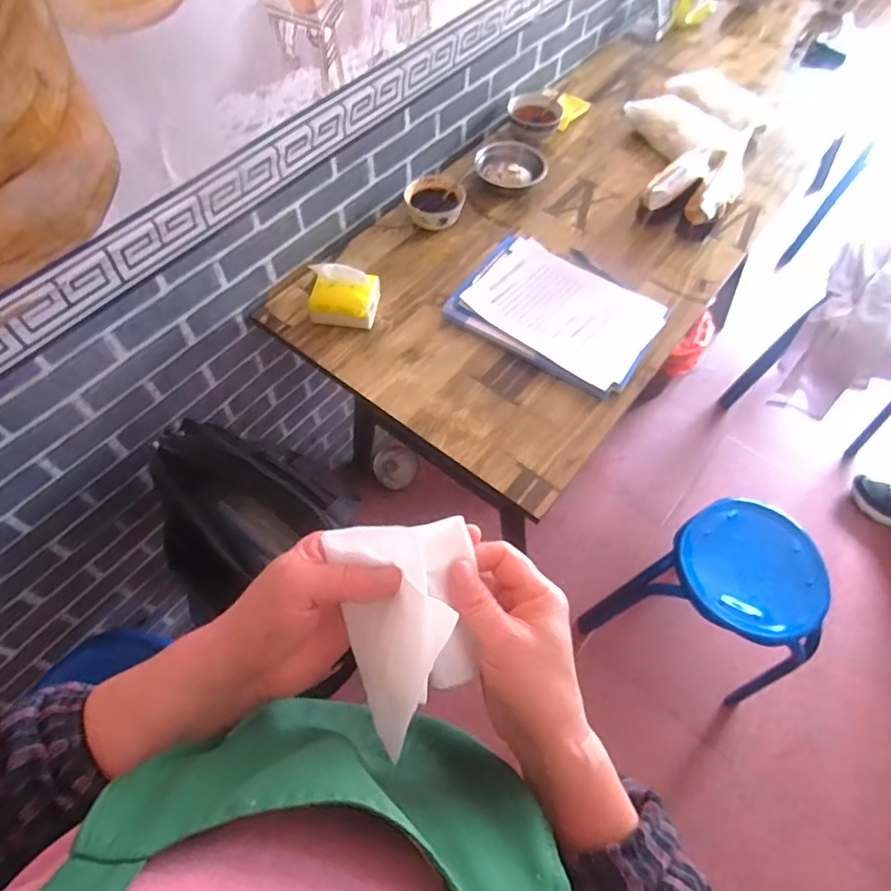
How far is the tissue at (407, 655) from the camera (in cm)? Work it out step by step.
Opposite edges: (329, 530), (395, 763)
Real size ≈ 13.7 cm
Size in pixels = √((395 − 329)² + (763 − 530)²) = 242 px
Focal length ≈ 570 px
Depth = focal length × real size / size in pixels = 570 × 13.7 / 242 = 32.3 cm
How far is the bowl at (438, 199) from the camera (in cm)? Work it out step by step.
Opposite edges: (403, 200), (465, 200)
Real size ≈ 12.2 cm
Size in pixels = 465 − 403 = 62 px
Depth = focal length × real size / size in pixels = 570 × 12.2 / 62 = 112.2 cm
